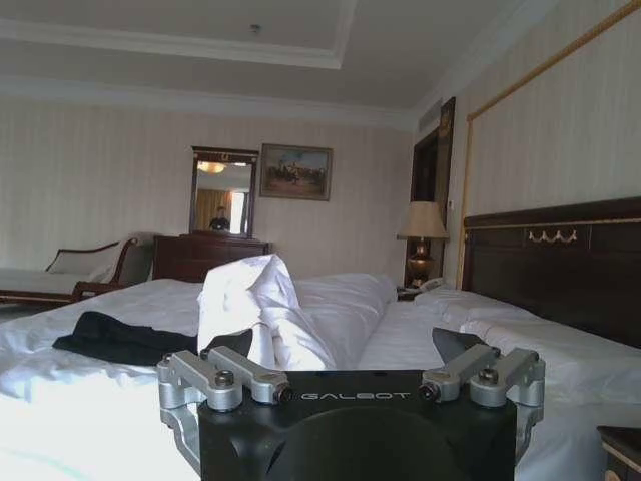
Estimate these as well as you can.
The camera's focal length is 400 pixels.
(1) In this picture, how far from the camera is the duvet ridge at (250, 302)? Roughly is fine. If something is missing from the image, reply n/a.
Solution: About 1.0 m
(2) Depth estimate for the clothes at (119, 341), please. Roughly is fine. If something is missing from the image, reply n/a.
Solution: About 1.1 m
